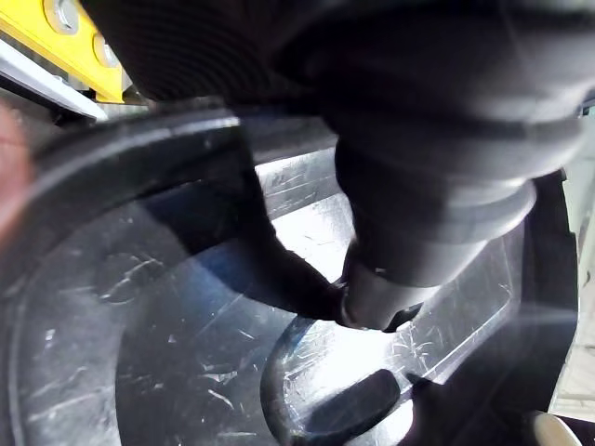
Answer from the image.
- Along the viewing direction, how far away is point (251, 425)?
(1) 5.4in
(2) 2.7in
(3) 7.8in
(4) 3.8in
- (4)
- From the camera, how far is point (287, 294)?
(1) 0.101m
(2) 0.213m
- (1)
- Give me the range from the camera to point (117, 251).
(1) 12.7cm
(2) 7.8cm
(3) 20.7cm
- (2)
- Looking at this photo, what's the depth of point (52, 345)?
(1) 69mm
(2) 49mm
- (1)
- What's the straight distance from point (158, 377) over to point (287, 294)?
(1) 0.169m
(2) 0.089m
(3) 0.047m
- (3)
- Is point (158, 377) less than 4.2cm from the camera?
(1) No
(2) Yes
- (1)
